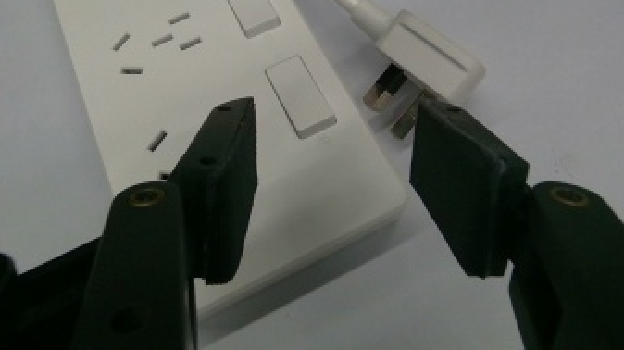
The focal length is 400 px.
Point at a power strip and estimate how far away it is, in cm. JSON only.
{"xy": [187, 34], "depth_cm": 15.1}
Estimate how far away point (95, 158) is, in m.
0.161
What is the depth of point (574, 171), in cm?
15.0
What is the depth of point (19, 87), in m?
0.174
